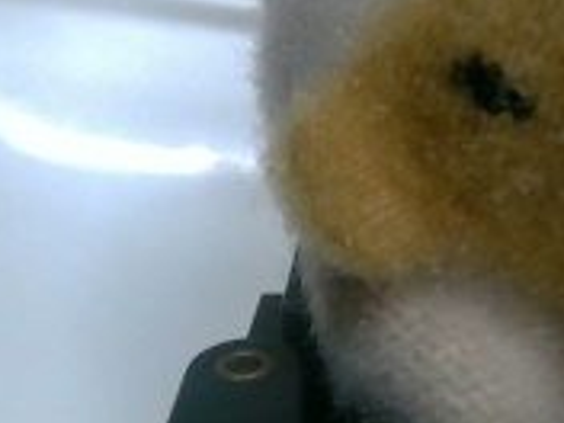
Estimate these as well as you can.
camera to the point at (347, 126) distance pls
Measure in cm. 6.5 centimetres
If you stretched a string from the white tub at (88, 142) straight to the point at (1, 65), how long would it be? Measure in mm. 34 millimetres
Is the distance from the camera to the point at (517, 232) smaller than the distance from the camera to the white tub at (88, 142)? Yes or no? yes
